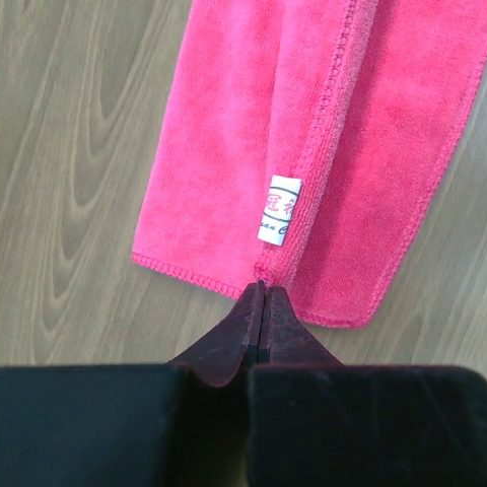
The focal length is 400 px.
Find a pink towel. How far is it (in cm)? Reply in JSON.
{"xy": [344, 96], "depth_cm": 15.7}
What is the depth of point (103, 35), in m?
0.235
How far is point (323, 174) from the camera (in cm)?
15.5
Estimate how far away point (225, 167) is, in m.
0.214
